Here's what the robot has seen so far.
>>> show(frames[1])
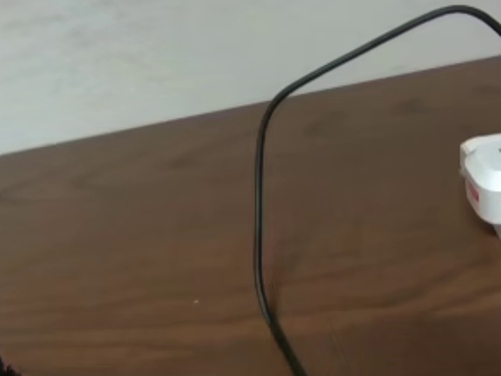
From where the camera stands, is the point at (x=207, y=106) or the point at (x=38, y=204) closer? the point at (x=38, y=204)
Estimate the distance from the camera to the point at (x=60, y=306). 39.9 centimetres
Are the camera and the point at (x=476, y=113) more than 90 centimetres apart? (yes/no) no
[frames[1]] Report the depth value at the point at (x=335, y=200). 42.1 centimetres
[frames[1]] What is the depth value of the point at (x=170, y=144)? 58.5 centimetres
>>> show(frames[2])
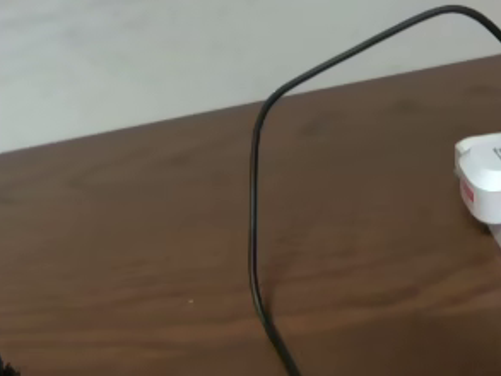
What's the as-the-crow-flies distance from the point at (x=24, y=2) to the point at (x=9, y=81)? 9.3 centimetres
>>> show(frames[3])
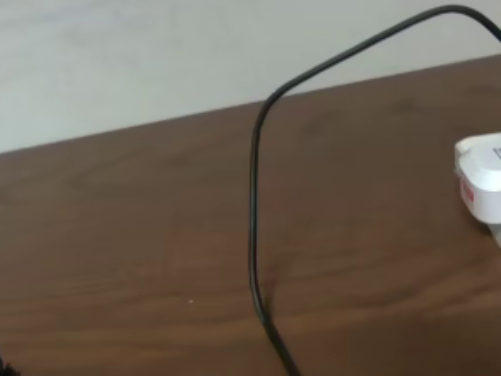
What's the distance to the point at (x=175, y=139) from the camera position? 58.6 centimetres
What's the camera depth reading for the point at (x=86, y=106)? 63.5 centimetres
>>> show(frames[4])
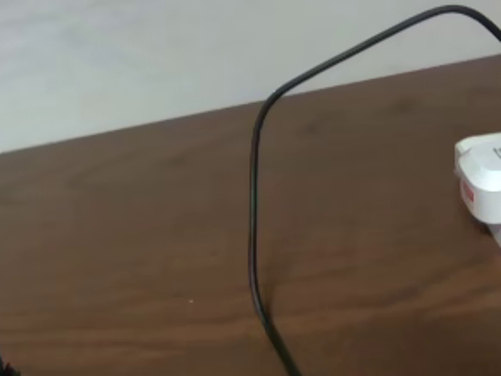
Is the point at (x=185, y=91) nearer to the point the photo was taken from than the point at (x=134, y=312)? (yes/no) no
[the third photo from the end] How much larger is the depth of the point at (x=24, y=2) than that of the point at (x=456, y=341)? 28.6 centimetres
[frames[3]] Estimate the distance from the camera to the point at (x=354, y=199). 41.6 centimetres
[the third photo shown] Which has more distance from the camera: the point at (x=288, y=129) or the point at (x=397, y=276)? the point at (x=288, y=129)
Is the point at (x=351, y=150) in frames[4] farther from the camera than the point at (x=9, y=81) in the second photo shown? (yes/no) no
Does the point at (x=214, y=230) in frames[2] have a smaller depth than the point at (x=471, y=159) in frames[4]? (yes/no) no
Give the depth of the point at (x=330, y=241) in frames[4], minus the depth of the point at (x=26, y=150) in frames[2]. -27.9 centimetres
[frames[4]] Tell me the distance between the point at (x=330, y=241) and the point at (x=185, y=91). 30.8 centimetres
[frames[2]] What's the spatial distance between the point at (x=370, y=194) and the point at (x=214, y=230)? 12.2 centimetres
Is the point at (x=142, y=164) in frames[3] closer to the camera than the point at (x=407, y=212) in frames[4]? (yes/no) no
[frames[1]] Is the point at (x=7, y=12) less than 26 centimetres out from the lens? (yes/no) no
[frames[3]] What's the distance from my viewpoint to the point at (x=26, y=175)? 60.3 centimetres
